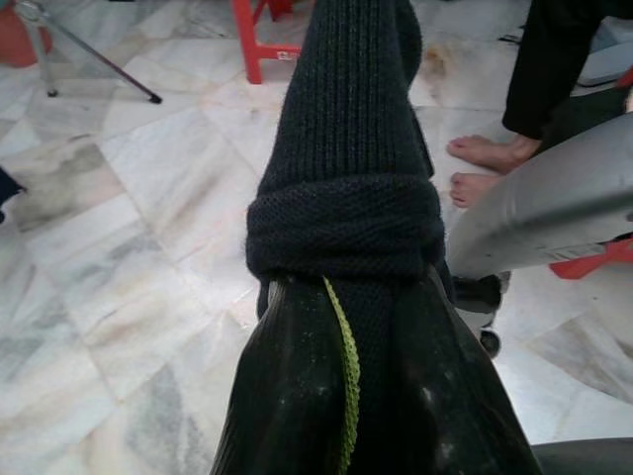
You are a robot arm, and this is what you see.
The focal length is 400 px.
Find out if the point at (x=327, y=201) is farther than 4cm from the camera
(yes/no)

Yes.

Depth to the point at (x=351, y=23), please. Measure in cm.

8.3cm.

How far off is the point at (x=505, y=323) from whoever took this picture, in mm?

872mm.

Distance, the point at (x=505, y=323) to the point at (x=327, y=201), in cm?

91.7cm.

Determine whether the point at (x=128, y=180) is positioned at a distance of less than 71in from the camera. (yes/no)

Yes.

